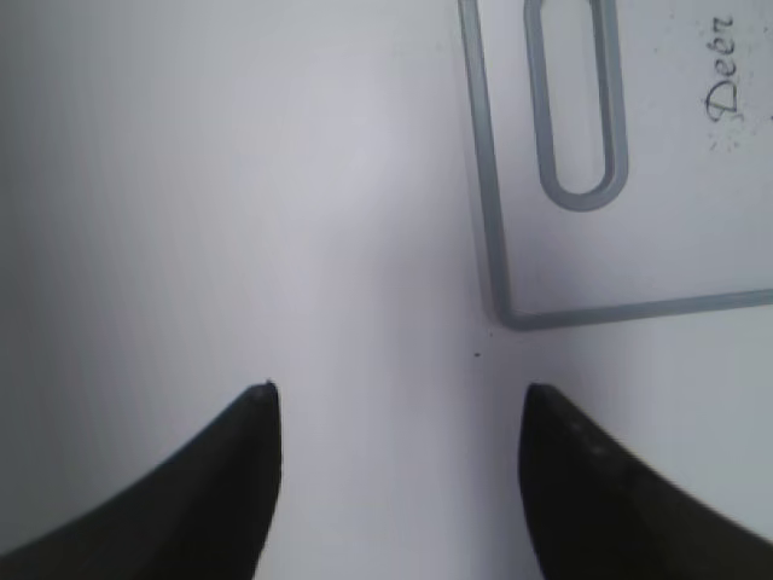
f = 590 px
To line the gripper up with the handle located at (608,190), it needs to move 9.8 centimeters to the right.
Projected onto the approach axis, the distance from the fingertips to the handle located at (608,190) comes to 17.1 centimeters.
